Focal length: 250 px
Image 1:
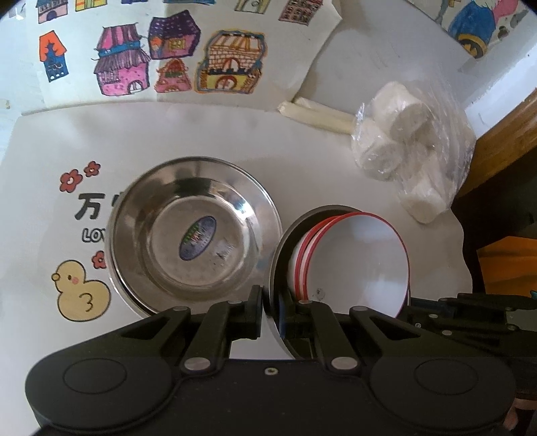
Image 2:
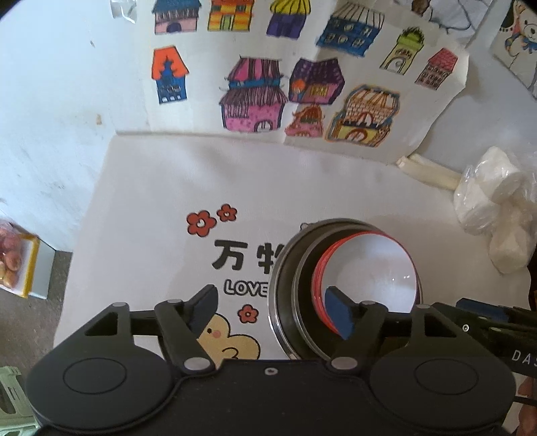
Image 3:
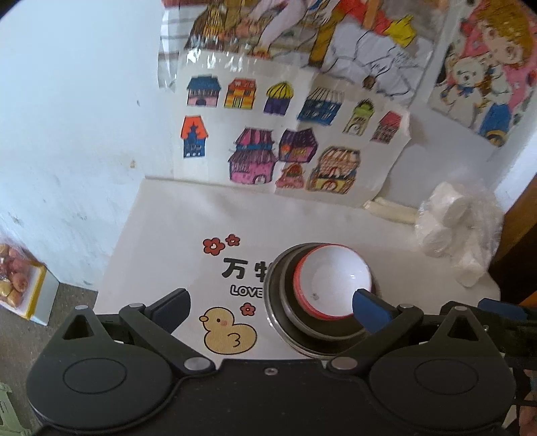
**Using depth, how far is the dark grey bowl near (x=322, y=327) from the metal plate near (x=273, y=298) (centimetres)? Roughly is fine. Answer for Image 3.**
Approximately 7 cm

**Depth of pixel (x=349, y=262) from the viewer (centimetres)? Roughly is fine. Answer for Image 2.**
Approximately 19 cm

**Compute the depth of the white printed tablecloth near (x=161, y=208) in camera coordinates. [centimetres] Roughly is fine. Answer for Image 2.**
Approximately 26 cm

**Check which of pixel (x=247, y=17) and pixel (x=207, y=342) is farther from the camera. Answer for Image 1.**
Pixel (x=247, y=17)

